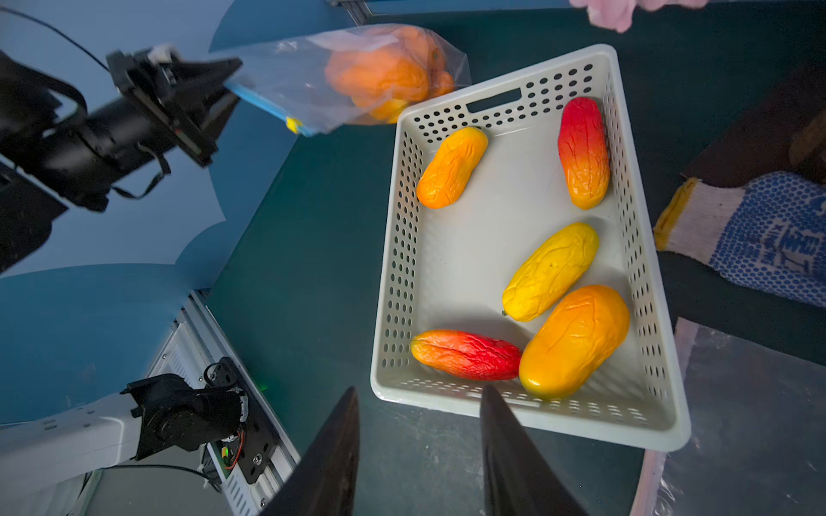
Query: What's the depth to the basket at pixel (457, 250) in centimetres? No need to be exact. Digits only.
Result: 39
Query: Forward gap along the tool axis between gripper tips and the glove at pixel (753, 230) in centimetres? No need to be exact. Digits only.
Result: 17
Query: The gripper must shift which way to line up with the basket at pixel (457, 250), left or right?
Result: right
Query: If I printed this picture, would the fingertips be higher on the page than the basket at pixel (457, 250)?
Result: no
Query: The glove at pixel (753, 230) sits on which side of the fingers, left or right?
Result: right
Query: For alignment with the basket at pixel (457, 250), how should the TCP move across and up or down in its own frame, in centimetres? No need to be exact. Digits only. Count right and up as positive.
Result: (6, -9)
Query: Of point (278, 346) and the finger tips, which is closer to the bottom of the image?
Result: the finger tips
